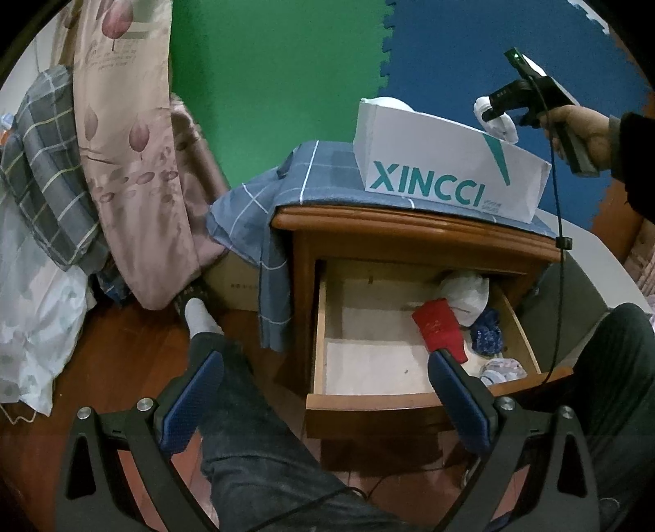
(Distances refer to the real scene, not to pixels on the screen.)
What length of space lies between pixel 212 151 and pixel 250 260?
38.1 centimetres

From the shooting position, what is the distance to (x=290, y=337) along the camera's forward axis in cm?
45.3

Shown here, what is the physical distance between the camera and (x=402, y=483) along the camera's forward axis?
40.3 centimetres

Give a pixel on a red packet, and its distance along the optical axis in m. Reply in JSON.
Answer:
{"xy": [440, 330], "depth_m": 0.379}

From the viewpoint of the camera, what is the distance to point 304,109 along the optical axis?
0.565m

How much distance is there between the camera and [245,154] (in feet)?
2.135

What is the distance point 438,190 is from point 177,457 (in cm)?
74.2

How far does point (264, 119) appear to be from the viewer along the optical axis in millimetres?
588

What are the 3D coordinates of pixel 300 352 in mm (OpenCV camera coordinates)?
(-52, 151, 496)

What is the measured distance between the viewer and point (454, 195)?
29.3 cm

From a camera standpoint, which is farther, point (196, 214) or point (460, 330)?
point (196, 214)

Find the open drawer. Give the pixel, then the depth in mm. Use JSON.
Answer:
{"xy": [369, 397], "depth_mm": 208}

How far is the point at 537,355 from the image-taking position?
0.403 metres

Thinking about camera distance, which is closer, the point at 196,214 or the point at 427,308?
the point at 427,308

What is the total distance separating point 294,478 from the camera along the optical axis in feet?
0.648

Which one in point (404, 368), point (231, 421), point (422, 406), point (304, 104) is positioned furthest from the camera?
point (304, 104)

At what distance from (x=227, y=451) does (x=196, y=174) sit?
711 mm

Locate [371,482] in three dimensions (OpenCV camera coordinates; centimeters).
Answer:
(9.9, 44.2, 41.0)

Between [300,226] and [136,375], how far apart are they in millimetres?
673
